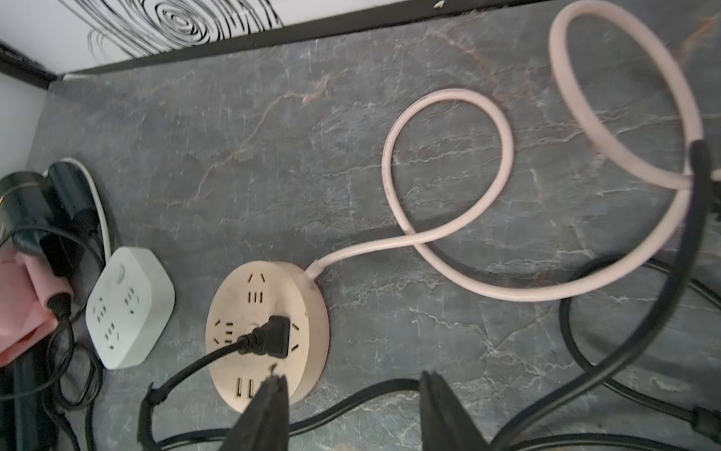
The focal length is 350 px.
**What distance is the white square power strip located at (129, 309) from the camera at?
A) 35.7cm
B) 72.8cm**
A

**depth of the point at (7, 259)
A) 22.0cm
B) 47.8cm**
B

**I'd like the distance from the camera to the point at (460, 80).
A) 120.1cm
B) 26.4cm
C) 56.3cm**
B

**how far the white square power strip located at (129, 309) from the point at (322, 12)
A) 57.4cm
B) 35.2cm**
B

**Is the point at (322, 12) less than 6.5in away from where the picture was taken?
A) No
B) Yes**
A

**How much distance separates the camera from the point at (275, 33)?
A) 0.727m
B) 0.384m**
B

